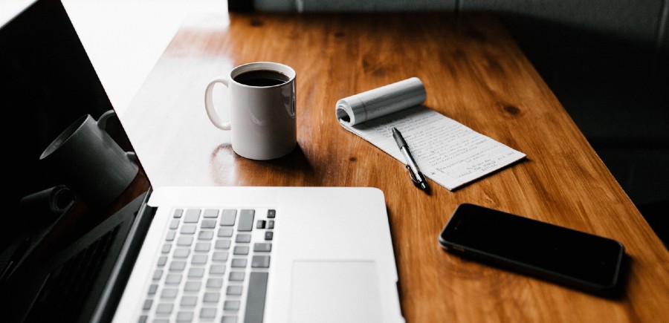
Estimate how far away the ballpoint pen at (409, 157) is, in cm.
76.3
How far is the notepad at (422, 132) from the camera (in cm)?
85.9
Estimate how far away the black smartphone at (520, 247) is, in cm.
60.0
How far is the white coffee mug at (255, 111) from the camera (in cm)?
76.3
